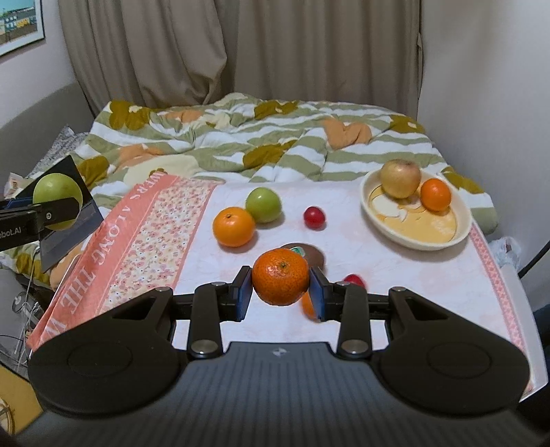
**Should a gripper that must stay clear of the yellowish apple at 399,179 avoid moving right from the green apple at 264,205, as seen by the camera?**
Yes.

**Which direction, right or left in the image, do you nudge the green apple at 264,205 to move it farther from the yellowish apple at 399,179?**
Left.

